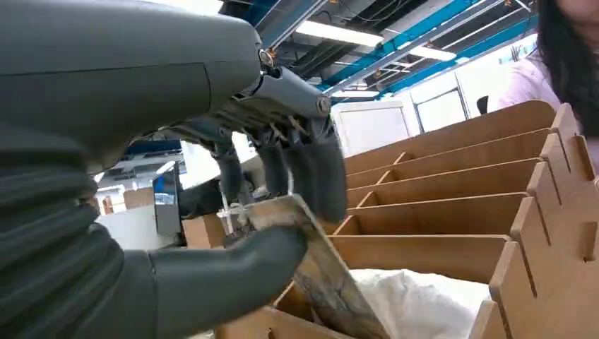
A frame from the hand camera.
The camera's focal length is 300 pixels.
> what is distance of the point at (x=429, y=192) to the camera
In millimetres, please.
176 millimetres
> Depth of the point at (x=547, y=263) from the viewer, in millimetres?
112 millimetres
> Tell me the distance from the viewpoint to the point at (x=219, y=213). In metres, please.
1.064 metres
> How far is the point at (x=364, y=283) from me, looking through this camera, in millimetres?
137 millimetres
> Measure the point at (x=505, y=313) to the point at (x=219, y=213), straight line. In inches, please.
41.1 inches
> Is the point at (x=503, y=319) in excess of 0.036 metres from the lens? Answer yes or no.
yes
